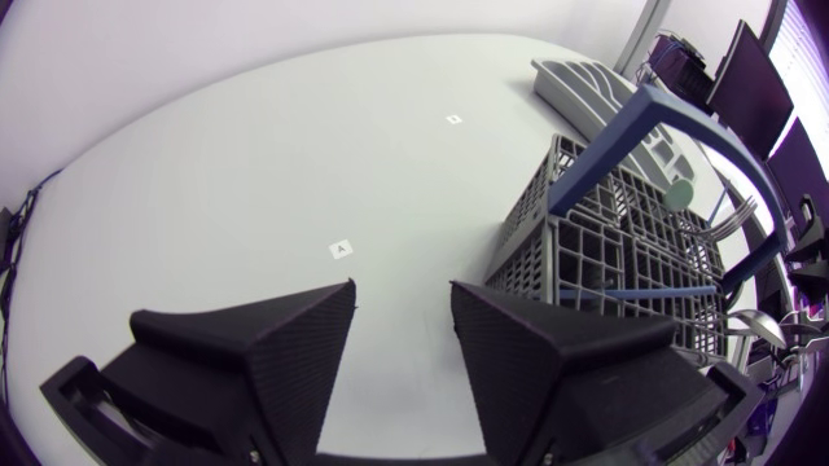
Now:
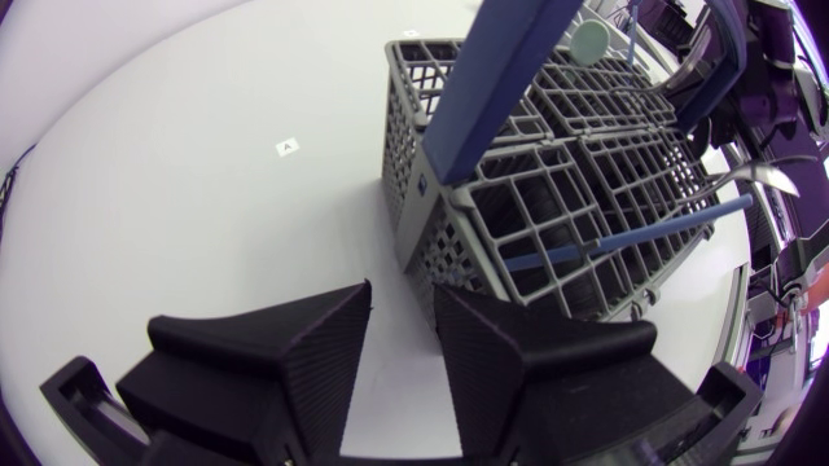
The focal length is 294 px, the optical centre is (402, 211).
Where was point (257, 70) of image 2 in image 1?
[311, 149]
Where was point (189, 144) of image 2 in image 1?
[245, 225]
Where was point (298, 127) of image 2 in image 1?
[359, 224]
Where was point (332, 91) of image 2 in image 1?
[389, 185]
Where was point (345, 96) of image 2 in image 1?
[402, 192]
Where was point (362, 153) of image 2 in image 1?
[420, 258]
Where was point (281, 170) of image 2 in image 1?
[344, 270]
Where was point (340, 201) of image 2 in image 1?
[401, 306]
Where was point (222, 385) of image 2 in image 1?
on the gripper
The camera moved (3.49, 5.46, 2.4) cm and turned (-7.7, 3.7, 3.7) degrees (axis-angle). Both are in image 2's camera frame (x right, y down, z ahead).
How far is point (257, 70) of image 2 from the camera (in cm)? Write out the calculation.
Match in image 1: (311, 149)
Lens distortion: too large to triangulate
Estimated depth ≈ 27.7 cm
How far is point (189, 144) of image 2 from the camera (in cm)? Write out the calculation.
Match in image 1: (245, 225)
Lens distortion: too large to triangulate
Estimated depth ≈ 22.3 cm
